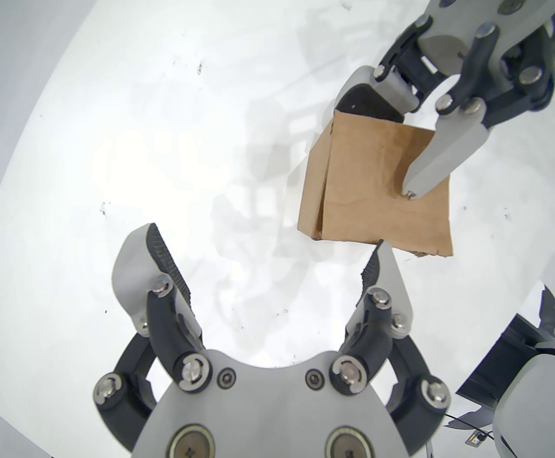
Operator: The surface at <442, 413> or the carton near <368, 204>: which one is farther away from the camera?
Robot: The carton near <368, 204>
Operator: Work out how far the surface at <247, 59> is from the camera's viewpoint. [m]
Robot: 0.198m
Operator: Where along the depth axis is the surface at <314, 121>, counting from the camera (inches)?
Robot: 8.0in
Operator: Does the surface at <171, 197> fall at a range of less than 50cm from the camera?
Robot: Yes
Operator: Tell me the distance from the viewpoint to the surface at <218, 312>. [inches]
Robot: 8.8in
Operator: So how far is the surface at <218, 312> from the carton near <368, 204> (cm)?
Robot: 18.5cm
